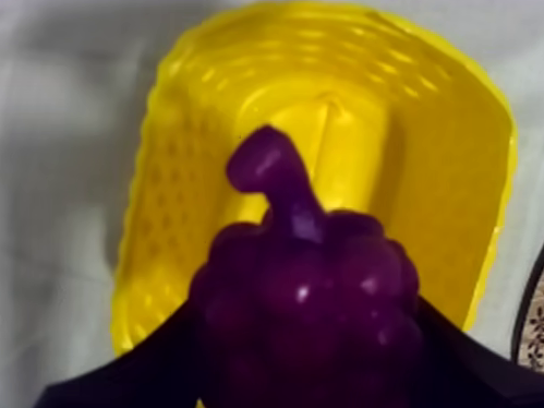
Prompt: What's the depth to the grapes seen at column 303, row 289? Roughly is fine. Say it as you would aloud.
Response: ten centimetres

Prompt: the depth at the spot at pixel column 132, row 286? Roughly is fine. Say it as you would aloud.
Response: twenty-one centimetres

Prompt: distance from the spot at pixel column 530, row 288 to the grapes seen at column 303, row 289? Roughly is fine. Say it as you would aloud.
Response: thirty-one centimetres

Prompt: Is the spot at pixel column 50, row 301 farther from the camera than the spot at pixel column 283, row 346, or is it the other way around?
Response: the spot at pixel column 50, row 301

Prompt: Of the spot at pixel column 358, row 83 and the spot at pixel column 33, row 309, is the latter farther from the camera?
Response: yes

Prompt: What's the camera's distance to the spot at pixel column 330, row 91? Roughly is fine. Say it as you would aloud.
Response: twenty-nine centimetres

